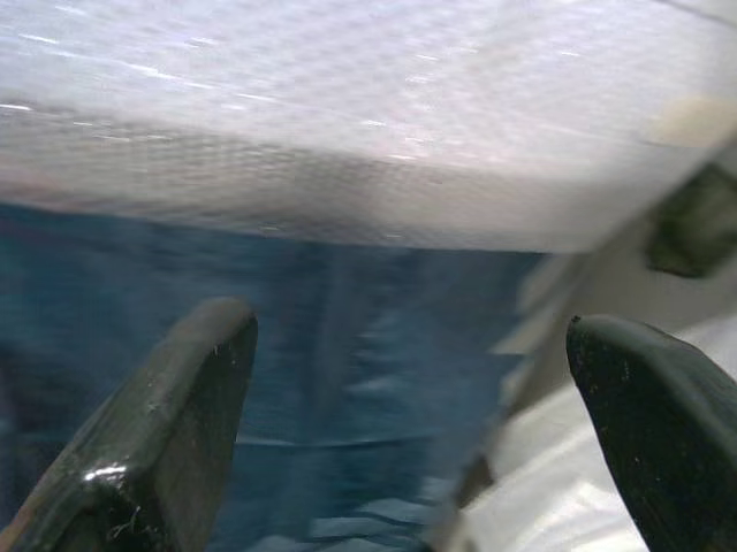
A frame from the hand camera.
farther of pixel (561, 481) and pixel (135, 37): pixel (561, 481)
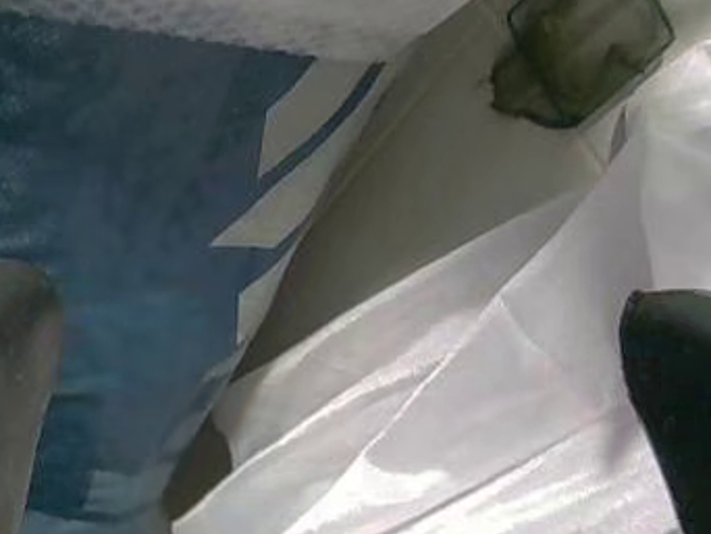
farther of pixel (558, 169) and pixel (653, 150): pixel (558, 169)
